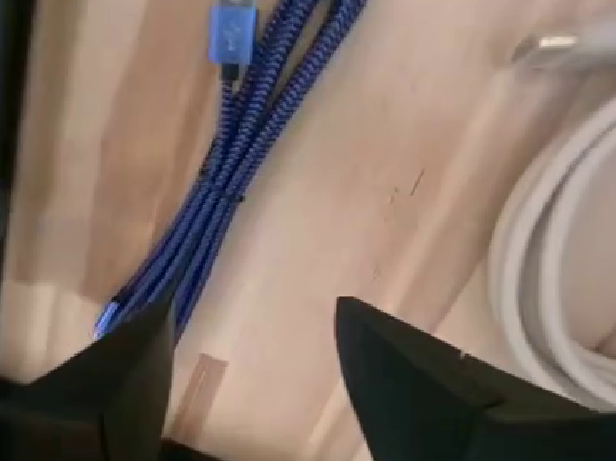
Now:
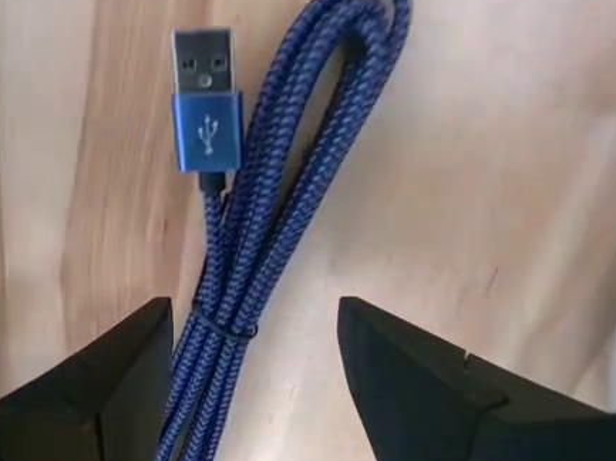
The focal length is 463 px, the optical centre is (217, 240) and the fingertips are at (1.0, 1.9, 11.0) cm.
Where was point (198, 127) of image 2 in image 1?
[226, 30]
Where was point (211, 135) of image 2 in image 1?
[234, 37]
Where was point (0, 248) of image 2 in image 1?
[60, 117]
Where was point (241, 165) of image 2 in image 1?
[251, 63]
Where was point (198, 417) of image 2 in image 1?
[188, 265]
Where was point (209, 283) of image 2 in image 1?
[216, 153]
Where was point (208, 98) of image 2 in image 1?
[236, 11]
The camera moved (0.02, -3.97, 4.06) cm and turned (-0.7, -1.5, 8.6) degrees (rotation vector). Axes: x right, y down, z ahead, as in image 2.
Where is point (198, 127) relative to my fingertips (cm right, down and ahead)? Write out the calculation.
Same point in image 1: (226, 30)
Lens distortion: small
Corrected for the turn = (226, 30) rotated by (0.7, 1.5, -8.6) degrees = (206, 23)
Parallax in y = 23 − 127 = -104 px
Pixels from centre = 23 − 240 = -217 px
Depth = (focal length × move down − pixels from centre × move ahead) / parallax = (463 × (-3.97) − (-217) × 4.06) / (-104) = (-1838.11 − (-881.02)) / (-104) = -957.09 / (-104) = 9.2 cm
Right of the camera = (x − centre x) × depth / focal length = (198 − 217) × 9.2 / 463 = -0.4 cm
Down from the camera = (y − centre y) × depth / focal length = (127 − 240) × 9.2 / 463 = -2.2 cm
From the fingertips = (right, down, depth) − fingertips = (-0.4, -2.2, 9.2) − (1.0, 1.9, 11.0) = (-1.4, -4.1, -1.8) cm
Between the fingers? no
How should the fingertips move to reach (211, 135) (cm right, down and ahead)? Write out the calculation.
Same point in image 1: (234, 37)
Lens distortion: small
Corrected for the turn = (234, 37) rotated by (0.7, 1.5, -8.6) degrees = (215, 29)
Parallax in y = 29 − 135 = -106 px
Pixels from centre = 29 − 240 = -211 px
Depth = (focal length × move down − pixels from centre × move ahead) / parallax = (463 × (-3.97) − (-211) × 4.06) / (-106) = (-1838.11 − (-856.66)) / (-106) = -981.45 / (-106) = 9.3 cm
Right of the camera = (x − centre x) × depth / focal length = (211 − 217) × 9.3 / 463 = -0.1 cm
Down from the camera = (y − centre y) × depth / focal length = (135 − 240) × 9.3 / 463 = -2.1 cm
From the fingertips = (right, down, depth) − fingertips = (-0.1, -2.1, 9.3) − (1.0, 1.9, 11.0) = (-1.1, -4.0, -1.7) cm
Between the fingers? no
